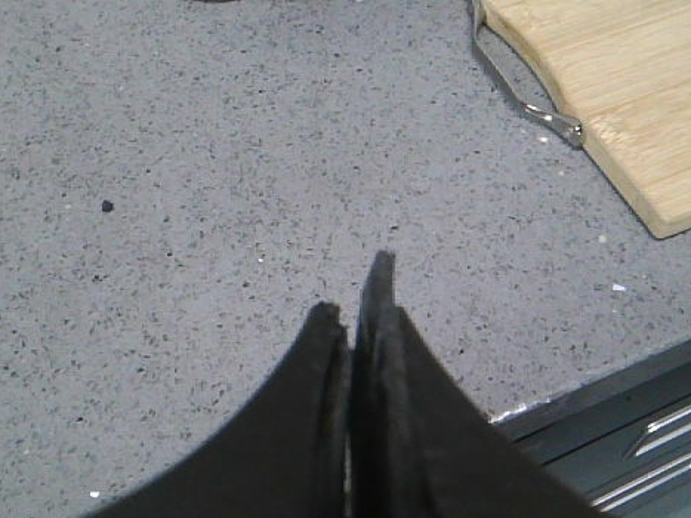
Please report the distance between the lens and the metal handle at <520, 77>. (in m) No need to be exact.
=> 0.37 m
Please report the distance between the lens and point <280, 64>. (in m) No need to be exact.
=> 0.40 m
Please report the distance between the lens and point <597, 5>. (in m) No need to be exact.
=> 0.39 m
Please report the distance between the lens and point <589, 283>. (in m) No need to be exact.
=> 0.32 m
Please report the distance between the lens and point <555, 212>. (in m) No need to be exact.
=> 0.34 m
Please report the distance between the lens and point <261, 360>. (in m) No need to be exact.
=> 0.31 m
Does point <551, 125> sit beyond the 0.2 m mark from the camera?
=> Yes
